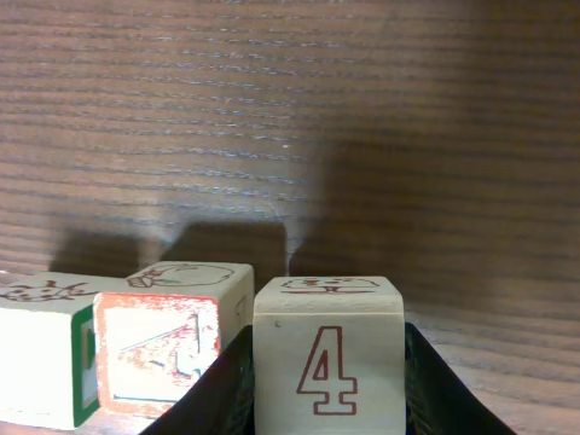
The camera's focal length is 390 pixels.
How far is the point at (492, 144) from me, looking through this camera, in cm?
about 10.2 centimeters

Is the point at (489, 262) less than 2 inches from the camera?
no

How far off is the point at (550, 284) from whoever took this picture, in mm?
about 104 millimeters

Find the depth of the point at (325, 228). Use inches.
about 4.4 inches

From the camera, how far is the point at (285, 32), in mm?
about 108 millimeters

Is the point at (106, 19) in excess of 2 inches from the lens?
yes

